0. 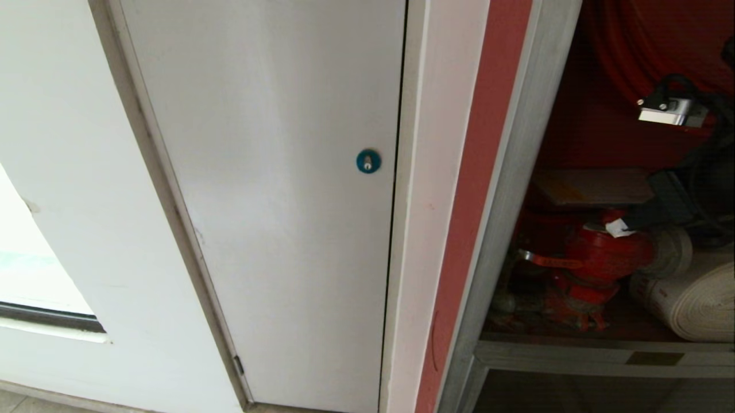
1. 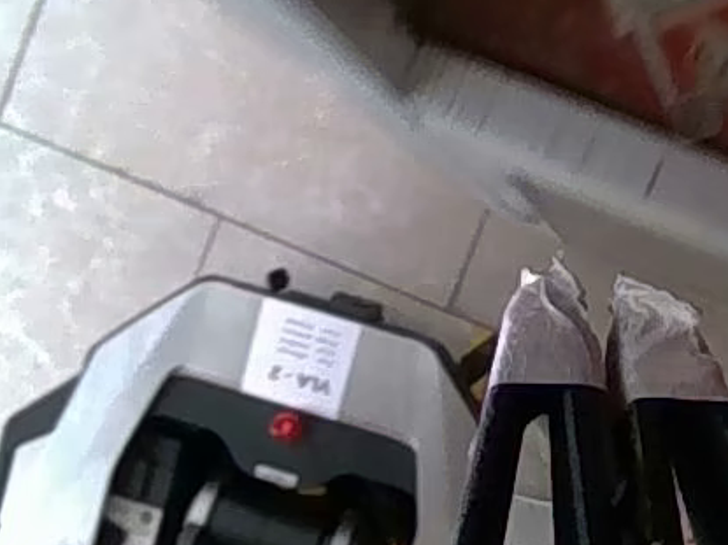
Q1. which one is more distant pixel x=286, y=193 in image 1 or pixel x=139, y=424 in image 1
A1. pixel x=286, y=193 in image 1

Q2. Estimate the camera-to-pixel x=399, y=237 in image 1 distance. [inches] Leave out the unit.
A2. 55.0

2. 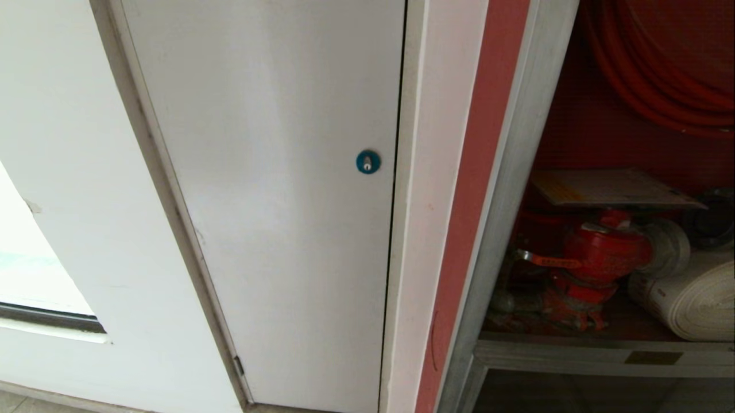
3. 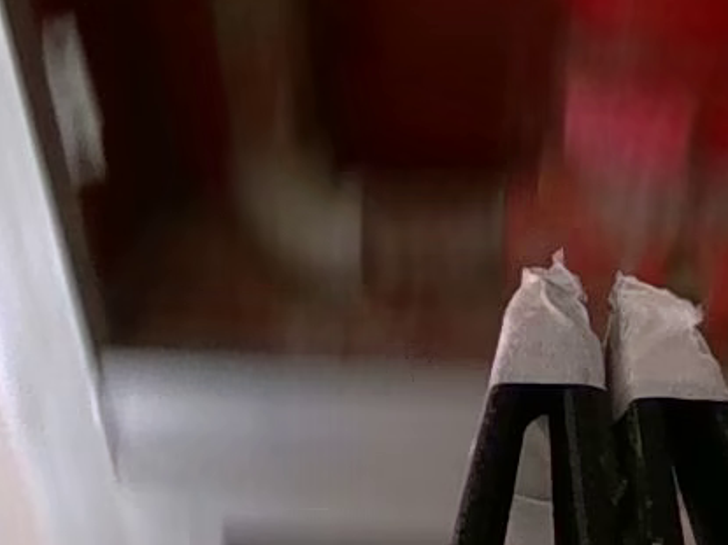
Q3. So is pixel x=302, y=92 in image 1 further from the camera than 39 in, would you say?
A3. Yep.

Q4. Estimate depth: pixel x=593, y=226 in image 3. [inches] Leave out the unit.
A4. 16.2

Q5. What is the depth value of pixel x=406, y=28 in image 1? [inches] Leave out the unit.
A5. 15.0

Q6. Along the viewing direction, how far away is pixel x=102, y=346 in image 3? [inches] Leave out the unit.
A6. 16.5

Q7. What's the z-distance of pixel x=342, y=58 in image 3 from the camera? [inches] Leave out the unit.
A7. 17.8

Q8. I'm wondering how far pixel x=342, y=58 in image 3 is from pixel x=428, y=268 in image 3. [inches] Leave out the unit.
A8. 3.4

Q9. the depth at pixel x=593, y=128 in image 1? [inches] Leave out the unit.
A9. 15.1

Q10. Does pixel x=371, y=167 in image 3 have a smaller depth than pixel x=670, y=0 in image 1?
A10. Nope.

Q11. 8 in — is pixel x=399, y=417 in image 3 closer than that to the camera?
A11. Nope.

